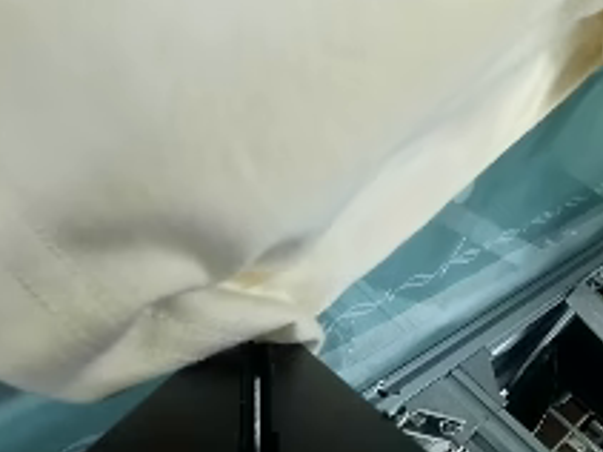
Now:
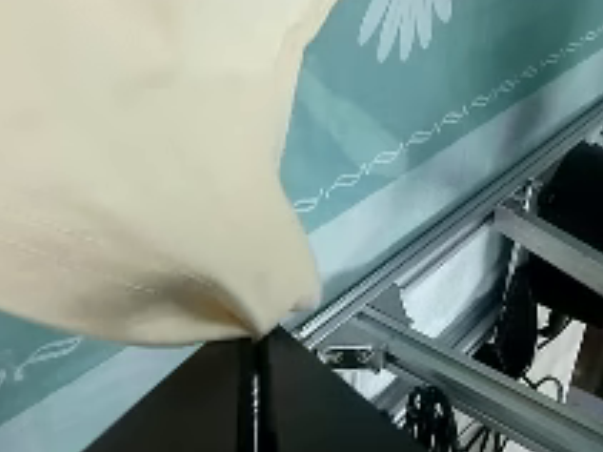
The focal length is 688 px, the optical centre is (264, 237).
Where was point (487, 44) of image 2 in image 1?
out of view
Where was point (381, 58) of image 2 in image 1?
out of view
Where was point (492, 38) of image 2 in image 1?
out of view
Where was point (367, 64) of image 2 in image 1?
out of view
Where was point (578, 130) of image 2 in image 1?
out of view
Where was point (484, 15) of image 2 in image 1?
out of view
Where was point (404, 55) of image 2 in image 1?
out of view
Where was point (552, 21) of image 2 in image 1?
out of view
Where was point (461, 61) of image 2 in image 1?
out of view
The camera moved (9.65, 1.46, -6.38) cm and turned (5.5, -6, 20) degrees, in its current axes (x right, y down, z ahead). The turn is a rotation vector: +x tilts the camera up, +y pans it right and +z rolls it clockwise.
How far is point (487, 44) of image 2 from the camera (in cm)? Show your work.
Match in image 1: out of view, so can't triangulate
Estimated depth ≈ 41.8 cm
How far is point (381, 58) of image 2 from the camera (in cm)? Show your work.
Match in image 1: out of view, so can't triangulate
Estimated depth ≈ 33.8 cm
